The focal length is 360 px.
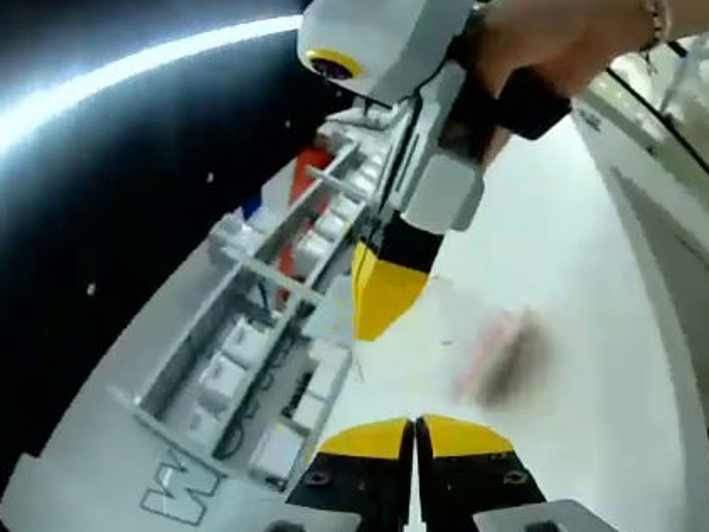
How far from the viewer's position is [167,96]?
2302 mm

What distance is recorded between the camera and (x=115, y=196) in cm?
222.0

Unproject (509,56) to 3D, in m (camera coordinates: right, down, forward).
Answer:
(0.061, -0.089, 0.121)

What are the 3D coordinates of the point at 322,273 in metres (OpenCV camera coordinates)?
(-0.307, 0.072, 3.419)

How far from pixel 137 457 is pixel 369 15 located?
304.9 cm

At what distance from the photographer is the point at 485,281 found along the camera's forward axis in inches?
14.13

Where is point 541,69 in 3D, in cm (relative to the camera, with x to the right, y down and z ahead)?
(8.4, -9.4, 13.3)

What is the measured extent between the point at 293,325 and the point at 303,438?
1116 millimetres

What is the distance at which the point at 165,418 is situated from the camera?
2.309 metres

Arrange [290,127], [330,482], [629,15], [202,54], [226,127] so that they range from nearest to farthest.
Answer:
[330,482], [629,15], [202,54], [226,127], [290,127]

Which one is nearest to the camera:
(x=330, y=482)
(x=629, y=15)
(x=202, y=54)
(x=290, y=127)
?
(x=330, y=482)

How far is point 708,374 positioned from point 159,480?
3001 mm

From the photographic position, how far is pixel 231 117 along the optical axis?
3.203 meters

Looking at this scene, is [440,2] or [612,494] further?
[440,2]

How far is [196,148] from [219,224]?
0.738 m

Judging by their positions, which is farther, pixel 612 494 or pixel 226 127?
pixel 226 127

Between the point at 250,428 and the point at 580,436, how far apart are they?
289.9 centimetres

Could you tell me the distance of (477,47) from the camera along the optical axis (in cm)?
12.2

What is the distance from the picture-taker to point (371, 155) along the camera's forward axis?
187.77 inches

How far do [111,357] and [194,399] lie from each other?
2.925ft

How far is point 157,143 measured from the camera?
244.9 cm

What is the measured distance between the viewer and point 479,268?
1.320ft
